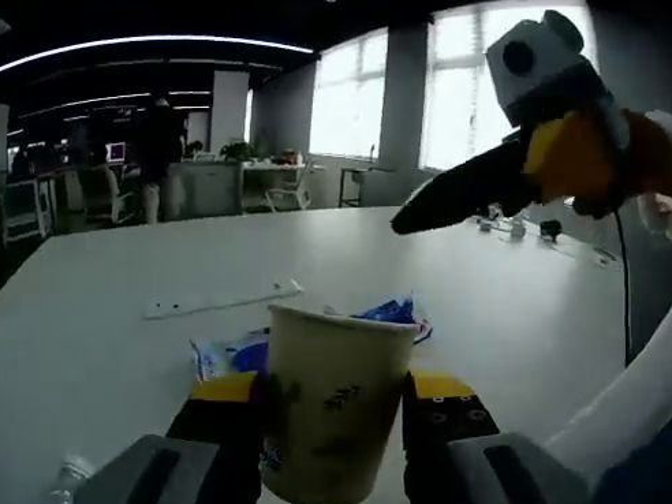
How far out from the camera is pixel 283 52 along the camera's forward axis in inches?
166.53

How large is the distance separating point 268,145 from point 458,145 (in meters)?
4.49

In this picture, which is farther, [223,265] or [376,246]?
[376,246]

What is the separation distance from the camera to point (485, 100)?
2.04m

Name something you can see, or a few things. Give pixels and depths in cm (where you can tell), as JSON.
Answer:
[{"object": "long white strip", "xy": [221, 302], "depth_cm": 47.3}, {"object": "small clear bottle", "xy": [62, 493]}, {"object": "cream paper cup", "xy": [338, 400], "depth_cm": 8.4}, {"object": "white table", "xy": [92, 332], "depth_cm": 32.1}]

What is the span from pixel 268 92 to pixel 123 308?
21.207ft

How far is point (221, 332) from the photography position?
0.40m

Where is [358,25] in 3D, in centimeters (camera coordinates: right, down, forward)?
(31.6, -308.2, 303.1)

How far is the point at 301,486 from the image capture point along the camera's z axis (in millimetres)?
85

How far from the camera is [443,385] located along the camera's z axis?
0.296 feet

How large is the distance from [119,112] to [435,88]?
3.43 m

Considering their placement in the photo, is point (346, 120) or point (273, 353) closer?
point (273, 353)

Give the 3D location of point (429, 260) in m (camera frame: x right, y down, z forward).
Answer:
(0.253, 0.023, 0.754)

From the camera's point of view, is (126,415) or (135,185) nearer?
(126,415)

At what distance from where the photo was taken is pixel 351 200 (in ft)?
10.96

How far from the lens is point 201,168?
57.49 inches

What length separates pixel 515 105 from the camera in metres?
0.15

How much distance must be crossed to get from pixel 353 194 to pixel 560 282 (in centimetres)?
282.2
